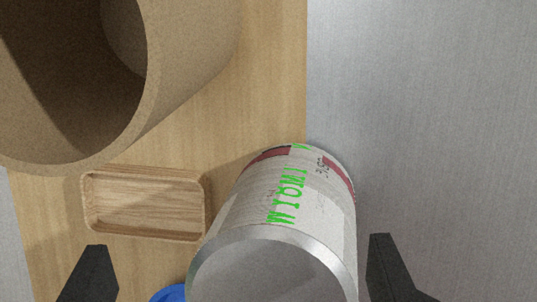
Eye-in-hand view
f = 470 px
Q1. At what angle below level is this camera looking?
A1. 68 deg

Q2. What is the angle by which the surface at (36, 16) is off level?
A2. 89 deg

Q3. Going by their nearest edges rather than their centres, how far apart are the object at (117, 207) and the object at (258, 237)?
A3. 1.8 cm

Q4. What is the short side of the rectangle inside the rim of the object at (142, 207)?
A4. 4.3 cm

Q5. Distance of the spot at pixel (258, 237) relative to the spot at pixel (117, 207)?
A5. 16.6 cm

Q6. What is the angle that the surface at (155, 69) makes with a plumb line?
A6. 90 deg

